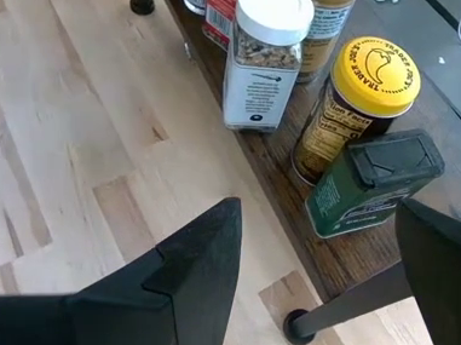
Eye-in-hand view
- Determine the axial distance between the fingertips and the dark green tin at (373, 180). Report lengths in meters. Roughly is fine. Answer in a sentence.
- The approach depth from the fingertips to the dark green tin is about 0.09 metres.
- how far should the hand go to the side and up or down to be in front of the white-lidded jar at (268, 49)
Report lengths in meters. Roughly is fine. Answer in a sentence.
- The horizontal and vertical correction to target the white-lidded jar at (268, 49) is 0.02 metres left and 0.03 metres up.
- From the fingertips, how far forward (along the gripper axis) is the white-lidded jar at (268, 49), in meters? Roughly is fine. Answer in a sentence.
- For the fingertips to be even with the white-lidded jar at (268, 49), the arm must advance 0.14 metres.
- what's the forward distance to the yellow-lidded jar at (364, 98) from the fingertips along the tool axis
Report lengths in meters. Roughly is fine. Answer in a sentence.
- Ignoring sideways offset, the yellow-lidded jar at (364, 98) is ahead of the fingertips along the tool axis by 0.11 metres.
